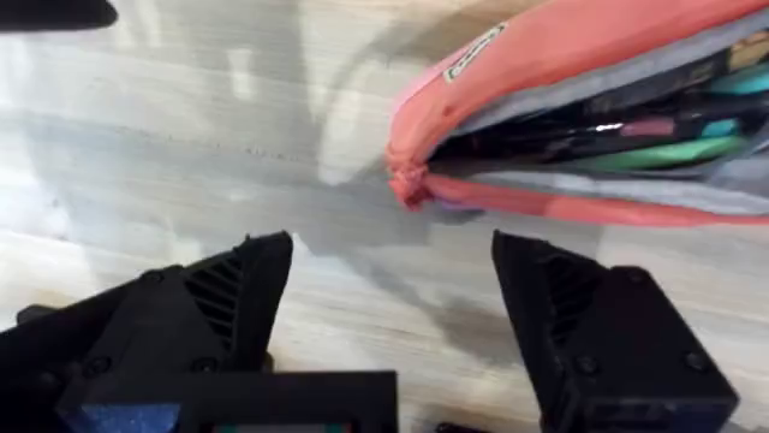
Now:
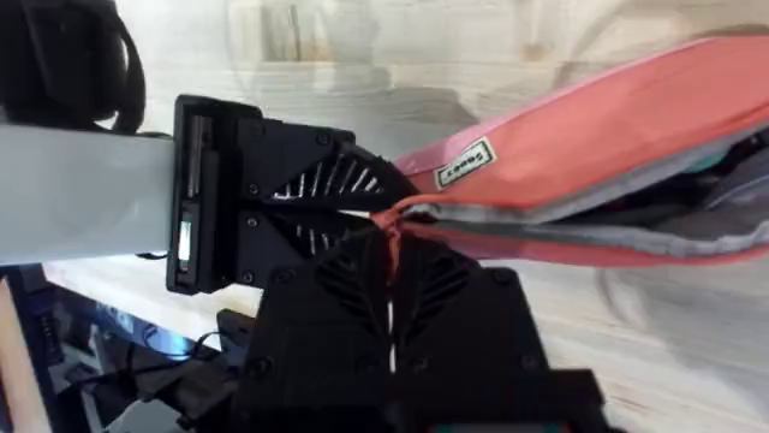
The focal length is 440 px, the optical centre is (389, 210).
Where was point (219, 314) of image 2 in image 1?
[22, 311]
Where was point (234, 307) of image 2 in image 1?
[55, 301]
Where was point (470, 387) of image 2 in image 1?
on the gripper
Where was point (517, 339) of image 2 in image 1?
on the gripper
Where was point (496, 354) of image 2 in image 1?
on the gripper
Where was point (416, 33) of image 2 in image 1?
out of view
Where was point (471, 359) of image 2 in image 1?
on the gripper
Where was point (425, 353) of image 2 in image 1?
on the gripper
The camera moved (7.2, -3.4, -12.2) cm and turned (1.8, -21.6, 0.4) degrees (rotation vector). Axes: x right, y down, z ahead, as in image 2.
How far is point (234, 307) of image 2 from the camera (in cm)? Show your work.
Same point in image 1: (55, 301)
Lens distortion: small
With the camera's turn undone = (55, 301) rotated by (-1.8, 21.6, -0.4) degrees = (265, 300)
Shift in x = 265 - 234 = 31 px
Pixels from centre = 265 - 389 = -124 px
Depth = (focal length · move right - pixels from centre · move ahead) / shift = (440 · 7.2 - (-124) · (-12.2)) / 31 = (3168 - 1512.8) / 31 = 1655.2 / 31 = 53.4 cm
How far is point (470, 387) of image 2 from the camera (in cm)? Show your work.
Same point in image 1: it moves with the camera, so can't triangulate
Depth ≈ 9.6 cm
